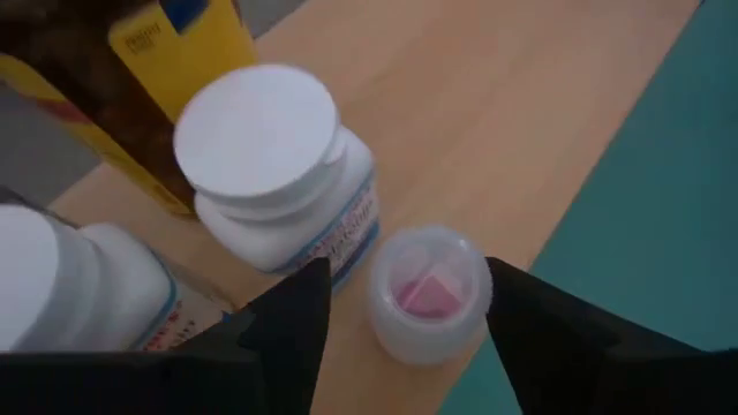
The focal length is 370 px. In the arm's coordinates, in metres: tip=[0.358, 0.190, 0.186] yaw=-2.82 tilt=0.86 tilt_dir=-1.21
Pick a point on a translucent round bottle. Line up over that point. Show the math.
Translucent round bottle: pixel (429, 292)
Where the gripper would land: (406, 276)
Offset right in the image ≈ 0.006 m
Offset up in the image ≈ -0.007 m
Image right, in the arm's axes = (cos(yaw), sin(yaw)) = (cos(-2.82), sin(-2.82)) = (-0.949, -0.316)
Image up, in the arm's axes = (-sin(yaw), cos(yaw)) = (0.316, -0.949)
Move = offset right × image right + offset up × image up = 0.006 × (-0.949, -0.316) + (-0.007) × (0.316, -0.949) = (-0.008, 0.005) m
Target = tip + move = (0.358, 0.190) + (-0.008, 0.005) = (0.350, 0.195) m
Distance to move = √((-0.008)² + 0.005²) = 0.009 m
Lined up before moving (within 0.02 m)? 0.009 < 0.02, so yes
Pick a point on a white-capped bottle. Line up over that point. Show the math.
White-capped bottle: pixel (271, 173)
Where the gripper would land: (406, 276)
Offset right in the image ≈ -0.031 m
Offset up in the image ≈ 0.012 m
Image right, in the arm's axes = (cos(yaw), sin(yaw)) = (cos(-2.82), sin(-2.82)) = (-0.949, -0.316)
Image up, in the arm's axes = (-sin(yaw), cos(yaw)) = (0.316, -0.949)
Move = offset right × image right + offset up × image up = -0.031 × (-0.949, -0.316) + 0.012 × (0.316, -0.949) = (0.033, -0.002) m
Target = tip + move = (0.358, 0.190) + (0.033, -0.002) = (0.391, 0.188) m
Distance to move = √(0.033² + (-0.002)²) = 0.033 m
Lined up before moving (within 0.02 m)? 0.033 ≥ 0.02, so no
